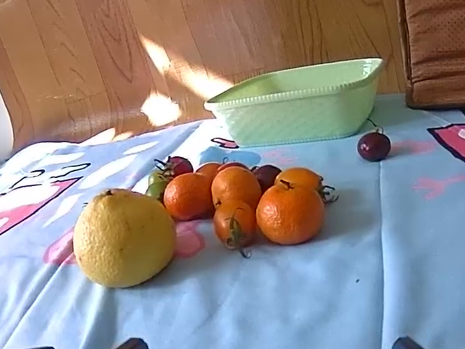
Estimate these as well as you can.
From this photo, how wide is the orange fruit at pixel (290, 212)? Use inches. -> 1.6 inches
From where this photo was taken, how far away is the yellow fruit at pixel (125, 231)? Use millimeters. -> 259 millimeters
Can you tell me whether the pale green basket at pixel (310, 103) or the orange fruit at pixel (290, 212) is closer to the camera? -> the orange fruit
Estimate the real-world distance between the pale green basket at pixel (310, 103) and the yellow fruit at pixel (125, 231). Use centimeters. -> 22.4 centimeters
